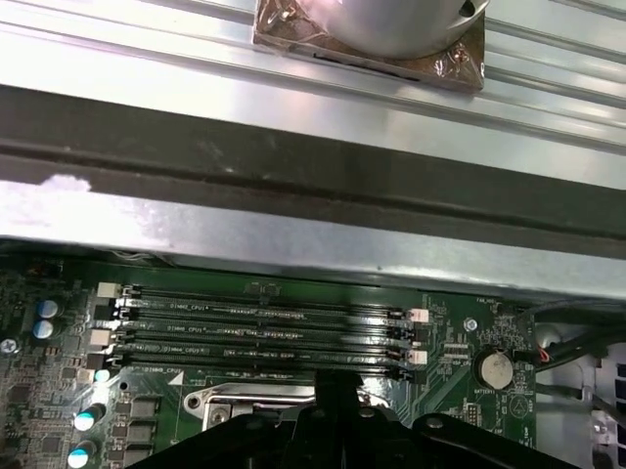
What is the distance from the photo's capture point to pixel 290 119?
0.24 metres

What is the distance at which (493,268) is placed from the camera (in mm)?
59

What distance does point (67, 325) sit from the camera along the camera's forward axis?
177 mm

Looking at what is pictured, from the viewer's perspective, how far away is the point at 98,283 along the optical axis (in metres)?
0.18

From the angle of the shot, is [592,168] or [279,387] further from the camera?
[592,168]

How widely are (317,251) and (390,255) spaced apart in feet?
0.04

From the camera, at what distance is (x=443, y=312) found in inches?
8.56

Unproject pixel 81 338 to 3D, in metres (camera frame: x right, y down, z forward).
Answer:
(-0.106, 0.046, 0.177)

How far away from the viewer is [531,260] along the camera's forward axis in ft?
0.20

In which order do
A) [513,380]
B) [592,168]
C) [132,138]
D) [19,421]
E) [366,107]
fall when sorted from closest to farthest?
1. [132,138]
2. [19,421]
3. [513,380]
4. [366,107]
5. [592,168]

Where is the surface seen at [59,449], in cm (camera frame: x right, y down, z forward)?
(-11.1, 9.3, 16.9)

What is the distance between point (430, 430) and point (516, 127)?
25.0 centimetres

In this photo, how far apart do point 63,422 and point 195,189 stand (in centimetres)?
17.7

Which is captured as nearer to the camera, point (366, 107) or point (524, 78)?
point (366, 107)

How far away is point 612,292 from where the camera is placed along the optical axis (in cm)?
6.3

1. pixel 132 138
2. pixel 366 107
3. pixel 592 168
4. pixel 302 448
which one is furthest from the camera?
pixel 592 168

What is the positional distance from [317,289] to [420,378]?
6.7 cm

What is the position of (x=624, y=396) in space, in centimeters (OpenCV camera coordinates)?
(19.2, 9.6, 23.5)

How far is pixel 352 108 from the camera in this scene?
25.5 cm

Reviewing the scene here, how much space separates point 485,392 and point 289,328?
4.64 inches

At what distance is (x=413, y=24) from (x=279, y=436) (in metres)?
0.23

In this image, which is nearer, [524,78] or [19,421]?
[19,421]

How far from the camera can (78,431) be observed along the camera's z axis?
171mm
